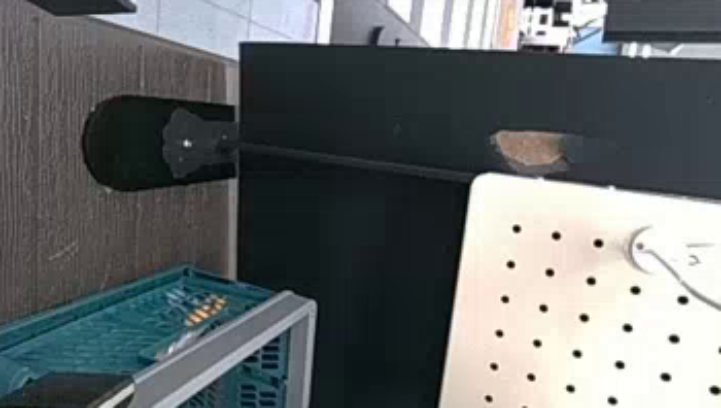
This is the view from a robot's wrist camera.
Could you estimate how far the surface at <678, 157> is from the camera?
=> About 373 mm.
What's the z-distance of the surface at <590, 21> from the camera?
=> About 2767 mm.
Could you estimate how far the surface at <336, 85> is from the camera?
=> About 439 mm.
Find the depth of the surface at <365, 258>.
=> About 471 mm.
Report the depth difference of the surface at <481, 1> with respect to the surface at <396, 130>.
=> About 3648 mm.
Tell me how far into the scene the surface at <318, 250> sits, measured from the camera.
=> About 485 mm.
What's the 3D distance the surface at <336, 85> to the surface at <396, 130>?
=> About 75 mm.
So how far is the surface at <365, 258> from the surface at <590, 21>?
=> About 2970 mm.
